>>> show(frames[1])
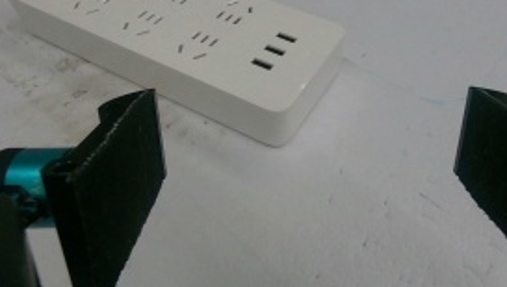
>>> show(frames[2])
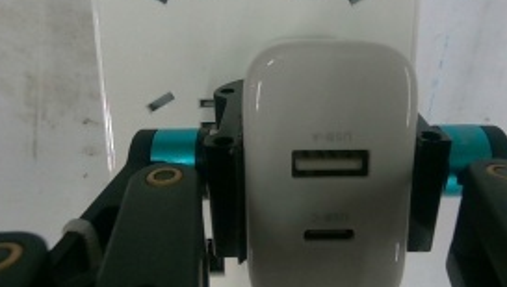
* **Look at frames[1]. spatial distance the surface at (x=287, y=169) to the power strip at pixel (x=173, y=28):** 11cm
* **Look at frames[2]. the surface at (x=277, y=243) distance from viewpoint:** 9cm
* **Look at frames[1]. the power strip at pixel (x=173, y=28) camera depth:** 25cm
